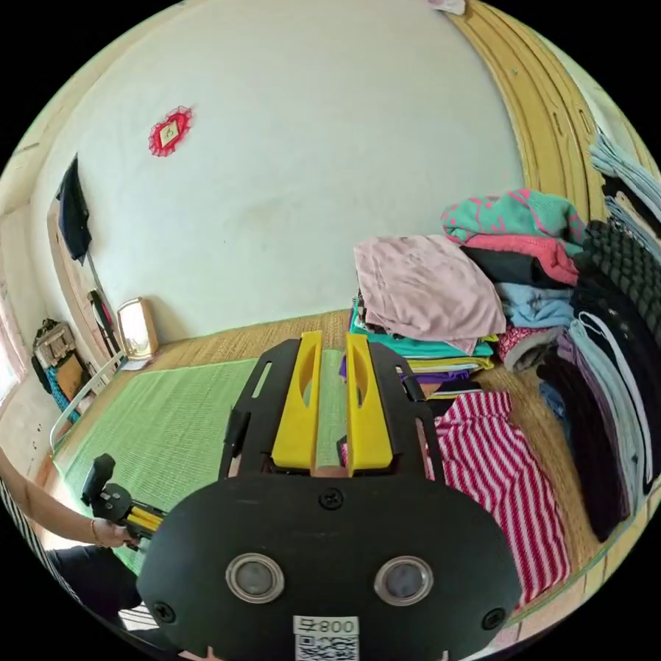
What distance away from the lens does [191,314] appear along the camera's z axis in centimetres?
91.9

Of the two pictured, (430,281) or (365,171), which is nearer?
(430,281)

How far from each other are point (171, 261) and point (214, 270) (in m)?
0.246

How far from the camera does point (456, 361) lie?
1.336 feet

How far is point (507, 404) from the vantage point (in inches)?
12.95

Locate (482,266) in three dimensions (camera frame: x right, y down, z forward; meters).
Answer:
(0.413, -0.177, 0.457)

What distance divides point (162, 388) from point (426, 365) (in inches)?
35.46

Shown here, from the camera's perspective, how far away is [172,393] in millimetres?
588

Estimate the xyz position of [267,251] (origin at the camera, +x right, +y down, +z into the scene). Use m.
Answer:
(-0.248, -0.313, 0.759)

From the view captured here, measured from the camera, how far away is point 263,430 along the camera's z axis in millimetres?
65

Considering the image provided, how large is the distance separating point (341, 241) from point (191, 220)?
0.632 metres

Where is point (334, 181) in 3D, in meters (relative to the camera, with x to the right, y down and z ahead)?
(0.014, -0.524, 0.618)

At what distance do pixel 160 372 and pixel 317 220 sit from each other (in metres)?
0.922

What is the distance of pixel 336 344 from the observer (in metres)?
0.642

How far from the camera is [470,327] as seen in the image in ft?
1.291

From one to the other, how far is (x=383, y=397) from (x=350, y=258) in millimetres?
760

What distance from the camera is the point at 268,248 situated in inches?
29.63

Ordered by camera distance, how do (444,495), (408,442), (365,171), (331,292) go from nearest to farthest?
(444,495), (408,442), (365,171), (331,292)

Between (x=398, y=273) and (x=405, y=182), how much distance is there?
0.428 metres

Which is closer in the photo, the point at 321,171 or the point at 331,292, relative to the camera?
the point at 321,171

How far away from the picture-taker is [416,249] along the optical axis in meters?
0.533

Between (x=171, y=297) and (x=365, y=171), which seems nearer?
(x=365, y=171)

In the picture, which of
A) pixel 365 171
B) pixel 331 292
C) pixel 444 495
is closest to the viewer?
pixel 444 495
